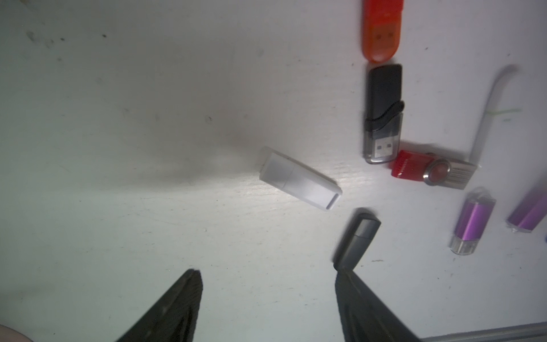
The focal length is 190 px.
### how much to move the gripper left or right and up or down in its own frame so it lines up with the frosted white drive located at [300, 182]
right 19 millimetres, then up 24 millimetres

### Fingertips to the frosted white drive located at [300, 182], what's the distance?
around 55 millimetres

